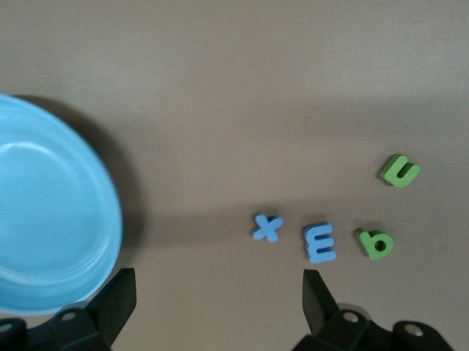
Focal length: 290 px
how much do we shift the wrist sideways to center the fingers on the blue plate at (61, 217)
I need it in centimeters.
left: 15.0 cm
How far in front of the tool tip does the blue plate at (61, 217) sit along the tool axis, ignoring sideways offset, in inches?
3.7 in
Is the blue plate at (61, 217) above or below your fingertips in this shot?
above
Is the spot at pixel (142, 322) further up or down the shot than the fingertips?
down
